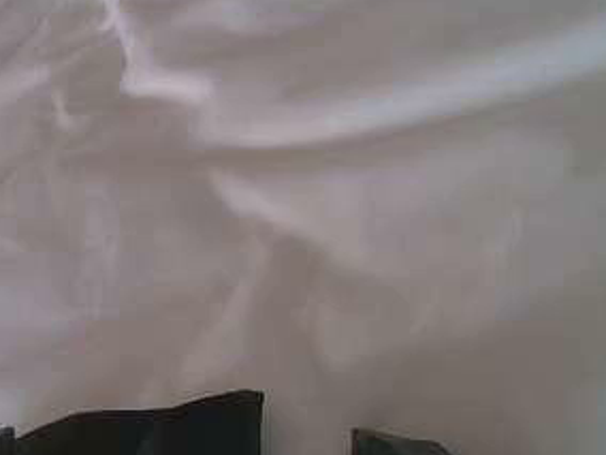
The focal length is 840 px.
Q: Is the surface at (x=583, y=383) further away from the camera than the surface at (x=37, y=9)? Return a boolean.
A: False
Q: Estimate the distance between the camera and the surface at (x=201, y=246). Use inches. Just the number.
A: 13.1
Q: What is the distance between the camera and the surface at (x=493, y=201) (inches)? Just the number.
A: 9.5
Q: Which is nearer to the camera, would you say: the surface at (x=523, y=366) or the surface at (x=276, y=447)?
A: surface at (x=523, y=366)
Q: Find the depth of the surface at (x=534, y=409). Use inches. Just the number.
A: 7.1
